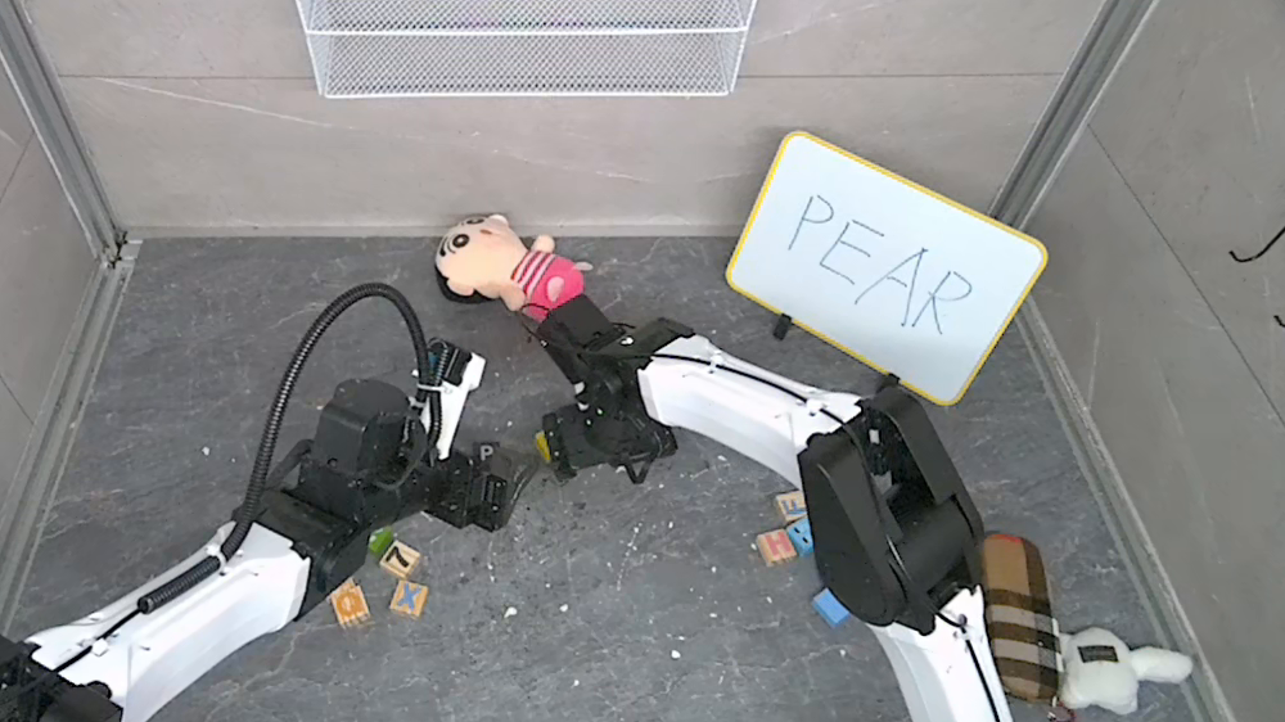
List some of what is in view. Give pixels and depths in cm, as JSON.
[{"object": "yellow framed PEAR whiteboard", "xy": [929, 292], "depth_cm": 101.9}]
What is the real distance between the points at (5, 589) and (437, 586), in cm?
44.0
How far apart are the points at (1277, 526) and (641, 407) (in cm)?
60.9
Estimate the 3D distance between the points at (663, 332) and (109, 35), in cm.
71.1
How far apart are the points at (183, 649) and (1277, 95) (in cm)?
101.5
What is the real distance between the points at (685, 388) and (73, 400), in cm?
75.7
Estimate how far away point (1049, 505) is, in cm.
99.0
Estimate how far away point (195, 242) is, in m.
1.23
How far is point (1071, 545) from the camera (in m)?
0.96
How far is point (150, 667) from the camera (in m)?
0.48
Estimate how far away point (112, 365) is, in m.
1.10
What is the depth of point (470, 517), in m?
0.77
